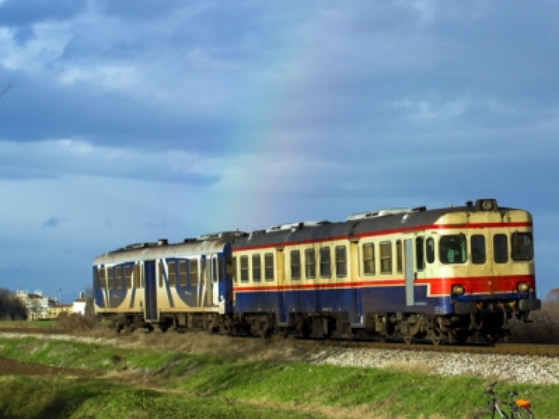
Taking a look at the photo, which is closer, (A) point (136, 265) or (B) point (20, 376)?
(B) point (20, 376)

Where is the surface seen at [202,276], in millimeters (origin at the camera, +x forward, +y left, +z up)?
(43255, 2886, -2524)

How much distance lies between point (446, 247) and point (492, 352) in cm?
332

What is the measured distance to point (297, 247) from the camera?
35.4 meters

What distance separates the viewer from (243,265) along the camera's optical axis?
39813 mm

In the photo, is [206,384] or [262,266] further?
[262,266]

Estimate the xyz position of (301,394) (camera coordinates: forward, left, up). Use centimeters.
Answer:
(2669, -53, -429)

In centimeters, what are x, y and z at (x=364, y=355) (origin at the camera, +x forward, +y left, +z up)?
(2876, -216, -366)

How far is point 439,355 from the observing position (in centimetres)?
2617

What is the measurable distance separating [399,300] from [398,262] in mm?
986

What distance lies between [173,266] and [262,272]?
881 cm

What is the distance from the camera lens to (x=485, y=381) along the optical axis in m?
22.2

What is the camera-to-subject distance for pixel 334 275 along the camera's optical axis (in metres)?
32.9

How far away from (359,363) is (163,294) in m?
20.8

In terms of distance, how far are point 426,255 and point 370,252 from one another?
304 cm

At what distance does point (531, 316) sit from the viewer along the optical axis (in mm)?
37923

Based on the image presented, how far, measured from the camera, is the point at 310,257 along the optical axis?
3434 cm

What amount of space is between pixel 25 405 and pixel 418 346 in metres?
10.2

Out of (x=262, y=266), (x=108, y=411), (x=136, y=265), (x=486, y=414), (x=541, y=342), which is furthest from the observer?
(x=136, y=265)

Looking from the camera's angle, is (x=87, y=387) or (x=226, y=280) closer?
(x=87, y=387)

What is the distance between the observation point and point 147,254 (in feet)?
161

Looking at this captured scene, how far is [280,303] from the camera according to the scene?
3682cm

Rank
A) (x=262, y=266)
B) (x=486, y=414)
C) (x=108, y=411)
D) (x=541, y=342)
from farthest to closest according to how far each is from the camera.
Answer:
(x=262, y=266) → (x=541, y=342) → (x=108, y=411) → (x=486, y=414)
